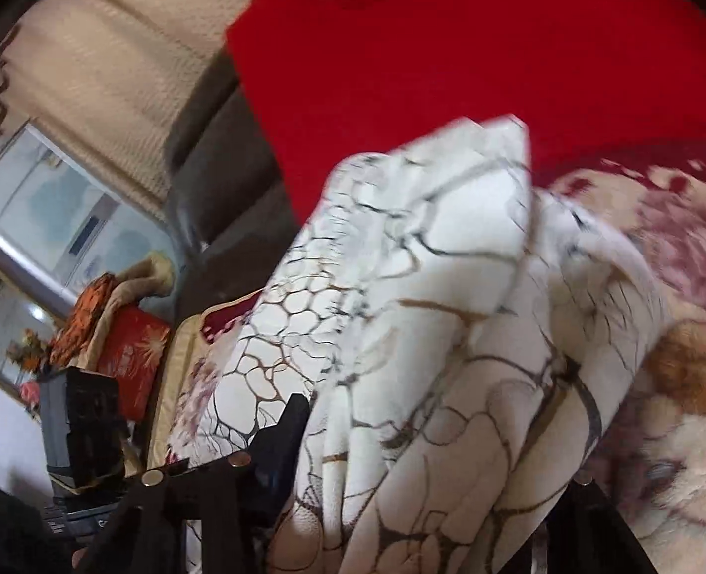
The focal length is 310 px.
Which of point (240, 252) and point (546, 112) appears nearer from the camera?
point (546, 112)

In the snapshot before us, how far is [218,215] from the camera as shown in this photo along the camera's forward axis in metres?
0.71

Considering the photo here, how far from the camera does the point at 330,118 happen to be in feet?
1.27

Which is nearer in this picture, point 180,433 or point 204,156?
point 180,433

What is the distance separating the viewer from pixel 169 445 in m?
0.53

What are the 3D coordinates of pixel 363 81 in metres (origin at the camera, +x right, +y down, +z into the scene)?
(0.012, -0.286, 0.352)

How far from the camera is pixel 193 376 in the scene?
2.002 feet

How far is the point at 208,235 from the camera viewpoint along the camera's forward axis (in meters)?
0.79

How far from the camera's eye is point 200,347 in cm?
69.0

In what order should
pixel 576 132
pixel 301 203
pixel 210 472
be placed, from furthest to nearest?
pixel 301 203 → pixel 576 132 → pixel 210 472

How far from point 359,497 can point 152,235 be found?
4.432 ft

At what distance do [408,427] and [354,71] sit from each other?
0.44m

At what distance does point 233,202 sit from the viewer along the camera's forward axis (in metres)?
0.66

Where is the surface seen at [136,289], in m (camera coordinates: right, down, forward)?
(-0.615, -0.011, 0.710)

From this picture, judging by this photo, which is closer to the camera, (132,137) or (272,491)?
(272,491)

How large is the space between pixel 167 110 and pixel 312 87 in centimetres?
70.5

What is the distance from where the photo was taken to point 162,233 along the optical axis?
111.5 centimetres

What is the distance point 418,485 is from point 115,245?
134.2cm

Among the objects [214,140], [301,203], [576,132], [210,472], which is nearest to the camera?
[210,472]

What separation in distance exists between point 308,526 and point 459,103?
1.347ft

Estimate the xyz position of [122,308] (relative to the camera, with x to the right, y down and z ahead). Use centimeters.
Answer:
(-61.9, 3.9, 64.5)

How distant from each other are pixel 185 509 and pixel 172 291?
99.1 cm

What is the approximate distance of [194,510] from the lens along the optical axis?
0.06 m
